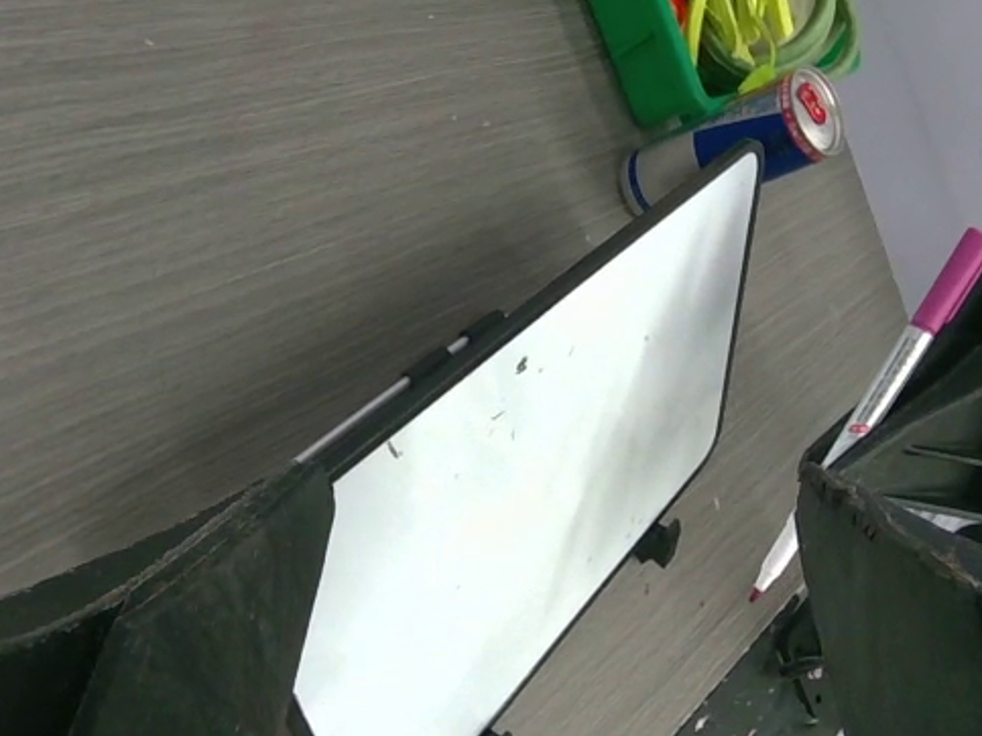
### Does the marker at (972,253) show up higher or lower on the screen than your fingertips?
In the image, the marker at (972,253) appears higher than the fingertips.

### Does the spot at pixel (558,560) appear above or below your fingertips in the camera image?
The spot at pixel (558,560) appears below the fingertips in the camera image.

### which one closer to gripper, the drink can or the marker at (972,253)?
The marker is nearest.

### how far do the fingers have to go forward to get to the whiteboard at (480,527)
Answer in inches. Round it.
Roughly 2 inches ahead of the tips.

